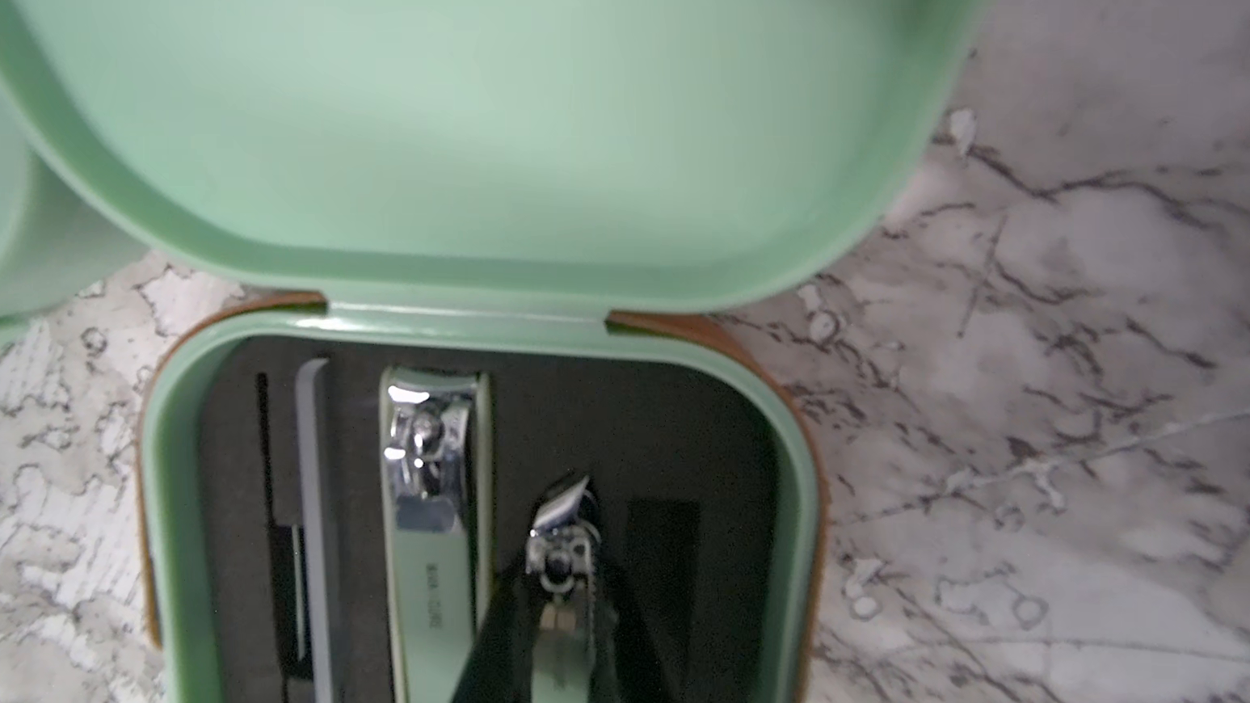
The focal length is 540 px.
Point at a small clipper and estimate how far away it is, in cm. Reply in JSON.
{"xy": [434, 406], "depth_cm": 8.6}
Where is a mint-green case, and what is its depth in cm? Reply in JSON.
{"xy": [498, 82], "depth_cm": 5.4}
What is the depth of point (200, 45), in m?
0.052
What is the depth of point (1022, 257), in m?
0.092
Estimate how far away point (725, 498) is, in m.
0.088
